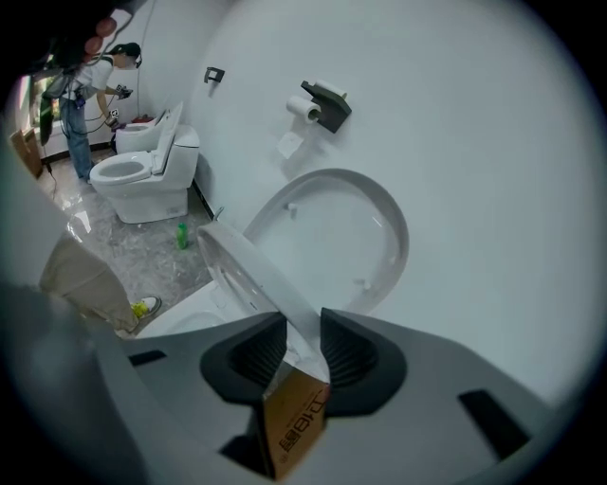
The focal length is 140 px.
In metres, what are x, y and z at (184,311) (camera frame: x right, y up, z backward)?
(-0.384, -0.232, -0.358)

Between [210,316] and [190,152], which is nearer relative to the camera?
[210,316]

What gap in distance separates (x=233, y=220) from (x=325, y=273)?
78.0 centimetres

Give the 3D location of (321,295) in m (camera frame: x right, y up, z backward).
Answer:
(0.049, -0.146, -0.362)

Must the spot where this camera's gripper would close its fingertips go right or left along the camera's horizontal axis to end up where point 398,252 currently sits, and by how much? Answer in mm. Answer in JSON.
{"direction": "right", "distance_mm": 201}

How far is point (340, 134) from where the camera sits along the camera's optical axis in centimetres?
39.8

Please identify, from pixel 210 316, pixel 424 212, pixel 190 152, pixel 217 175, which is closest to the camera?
pixel 424 212

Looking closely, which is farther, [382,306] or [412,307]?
[382,306]

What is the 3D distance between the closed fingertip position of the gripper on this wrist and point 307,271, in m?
0.261

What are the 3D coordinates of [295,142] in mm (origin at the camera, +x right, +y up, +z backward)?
(-24, 339, -438)

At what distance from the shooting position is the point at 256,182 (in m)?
0.675

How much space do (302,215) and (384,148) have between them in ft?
1.044

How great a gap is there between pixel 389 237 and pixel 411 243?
18.6 cm

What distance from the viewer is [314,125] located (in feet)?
1.389

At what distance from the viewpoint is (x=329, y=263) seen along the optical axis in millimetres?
335

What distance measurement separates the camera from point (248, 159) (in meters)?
0.668

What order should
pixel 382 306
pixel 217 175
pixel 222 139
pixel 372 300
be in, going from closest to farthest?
pixel 372 300
pixel 382 306
pixel 222 139
pixel 217 175

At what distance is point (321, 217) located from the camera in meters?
0.319

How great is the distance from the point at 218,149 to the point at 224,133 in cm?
12.4

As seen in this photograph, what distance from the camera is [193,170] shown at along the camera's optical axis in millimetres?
753

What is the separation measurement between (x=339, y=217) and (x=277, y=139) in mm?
487

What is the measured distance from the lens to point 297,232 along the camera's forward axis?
1.158ft

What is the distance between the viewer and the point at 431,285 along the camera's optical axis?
357 millimetres

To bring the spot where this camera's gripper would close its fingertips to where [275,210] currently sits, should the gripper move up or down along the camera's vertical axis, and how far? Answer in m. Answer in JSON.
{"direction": "up", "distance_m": 0.127}

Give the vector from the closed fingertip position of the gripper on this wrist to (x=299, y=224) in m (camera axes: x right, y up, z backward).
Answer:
(-0.001, 0.090, -0.240)

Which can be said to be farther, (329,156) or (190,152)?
(190,152)

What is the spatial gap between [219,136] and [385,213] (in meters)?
1.120
